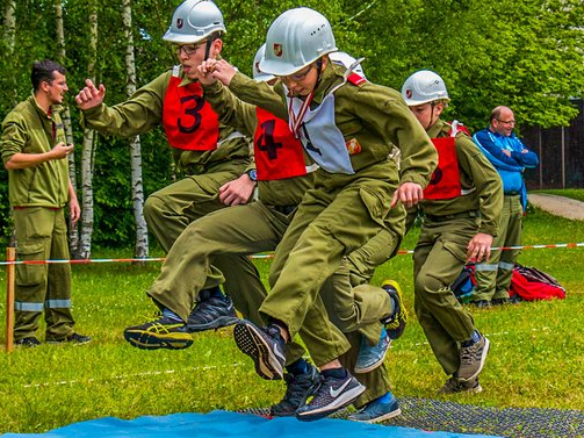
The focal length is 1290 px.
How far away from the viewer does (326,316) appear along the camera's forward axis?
755 cm

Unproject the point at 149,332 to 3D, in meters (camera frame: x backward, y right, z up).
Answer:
(-7.39, -0.82, -0.65)

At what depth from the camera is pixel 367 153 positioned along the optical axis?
7394 mm

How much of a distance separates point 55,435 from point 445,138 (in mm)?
3949

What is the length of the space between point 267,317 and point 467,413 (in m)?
1.86

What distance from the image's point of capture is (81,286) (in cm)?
1966

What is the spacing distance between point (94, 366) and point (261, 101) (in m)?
4.08

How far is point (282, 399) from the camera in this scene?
8566mm

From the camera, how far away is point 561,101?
37294 millimetres

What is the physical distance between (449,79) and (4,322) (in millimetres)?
17956

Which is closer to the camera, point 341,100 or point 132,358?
point 341,100

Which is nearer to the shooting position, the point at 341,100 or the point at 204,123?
the point at 341,100

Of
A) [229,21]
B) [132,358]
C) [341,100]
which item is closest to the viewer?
[341,100]

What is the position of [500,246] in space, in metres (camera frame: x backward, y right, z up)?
(-16.81, 2.73, -0.36)

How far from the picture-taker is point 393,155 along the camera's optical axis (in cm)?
778

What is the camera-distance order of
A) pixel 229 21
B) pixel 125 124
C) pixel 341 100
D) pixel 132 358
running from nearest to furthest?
pixel 341 100
pixel 125 124
pixel 132 358
pixel 229 21

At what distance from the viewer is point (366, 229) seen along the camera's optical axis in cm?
736

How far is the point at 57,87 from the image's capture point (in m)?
12.4

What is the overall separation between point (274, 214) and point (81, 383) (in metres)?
2.56

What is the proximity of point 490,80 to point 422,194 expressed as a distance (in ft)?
95.9

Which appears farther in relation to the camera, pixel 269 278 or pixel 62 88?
pixel 62 88

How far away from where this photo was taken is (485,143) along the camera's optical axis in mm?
16811

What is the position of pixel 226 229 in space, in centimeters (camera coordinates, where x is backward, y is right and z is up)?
(-798, -40, -6)
